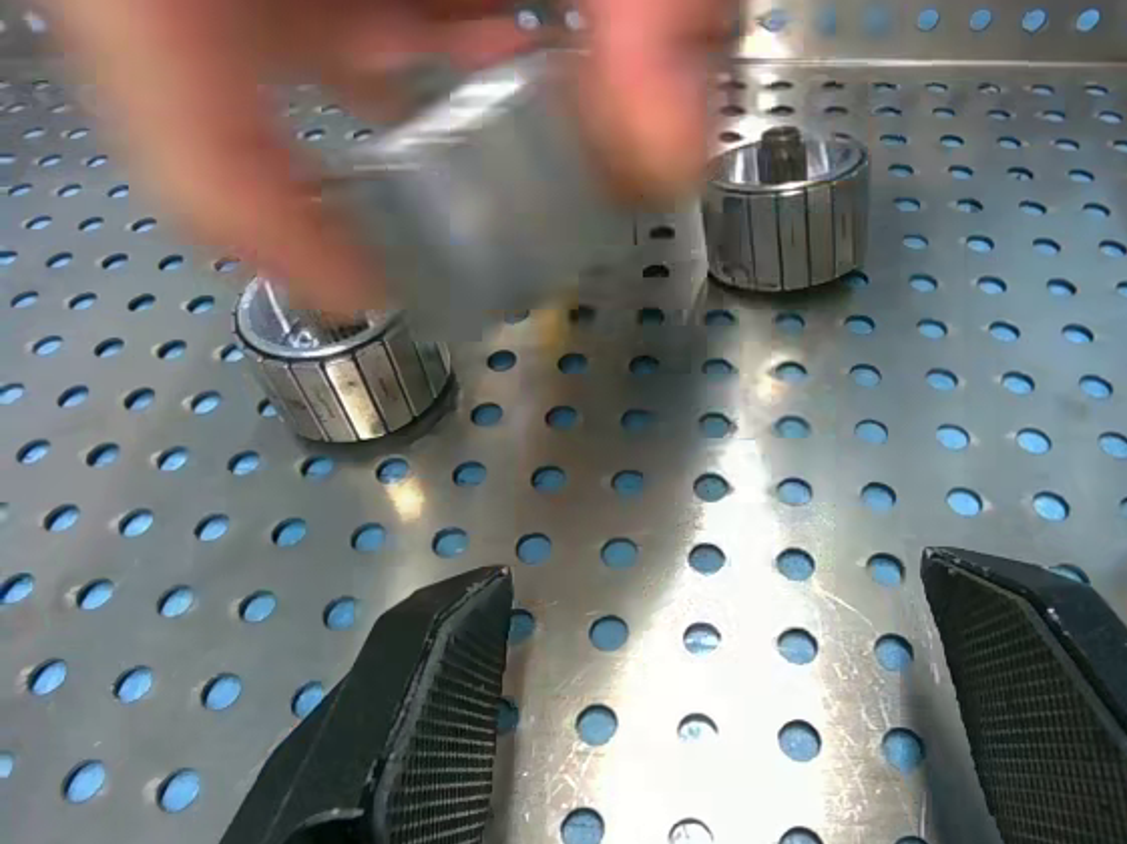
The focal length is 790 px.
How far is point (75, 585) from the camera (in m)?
0.15
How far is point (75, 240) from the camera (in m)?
0.22
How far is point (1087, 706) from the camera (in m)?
0.07
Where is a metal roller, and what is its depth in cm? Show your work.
Position in the image: (788, 197)
Opposite edges: (786, 127), (786, 290)
Apparent size = 290 − 127 = 163 px
True size ≈ 3.7 cm
Distance from the camera = focal length × true size / apparent size = 790 × 3.7 / 163 = 17.9 cm
